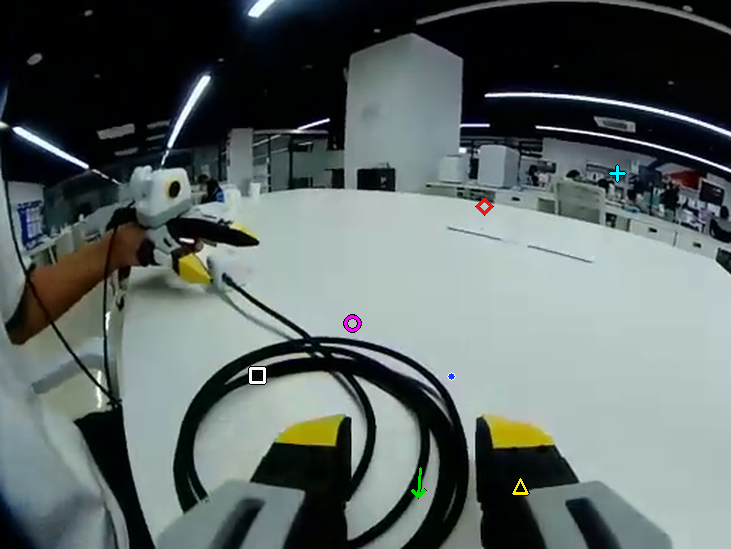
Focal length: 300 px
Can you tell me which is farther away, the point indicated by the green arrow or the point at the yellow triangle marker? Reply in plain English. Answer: The point indicated by the green arrow is deeper.
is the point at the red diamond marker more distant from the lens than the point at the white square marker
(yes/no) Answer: Yes
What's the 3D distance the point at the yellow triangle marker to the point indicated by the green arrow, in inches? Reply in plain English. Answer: The distance is about 2 in.
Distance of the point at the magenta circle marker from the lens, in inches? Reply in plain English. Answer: 9 in from the camera.
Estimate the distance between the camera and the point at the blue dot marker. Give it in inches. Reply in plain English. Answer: 7 in from the camera.
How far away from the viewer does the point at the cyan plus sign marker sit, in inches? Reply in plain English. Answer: The camera is 162 in from the point at the cyan plus sign marker.
